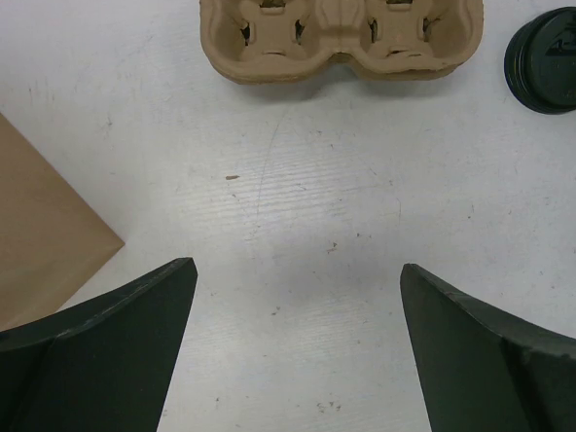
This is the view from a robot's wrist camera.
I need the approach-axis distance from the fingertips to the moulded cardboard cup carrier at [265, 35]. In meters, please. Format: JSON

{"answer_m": 0.252}

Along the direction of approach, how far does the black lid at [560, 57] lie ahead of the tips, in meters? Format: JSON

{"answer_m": 0.251}

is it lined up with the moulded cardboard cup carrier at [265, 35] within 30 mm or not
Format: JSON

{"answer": false}

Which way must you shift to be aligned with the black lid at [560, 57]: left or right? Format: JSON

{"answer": "right"}

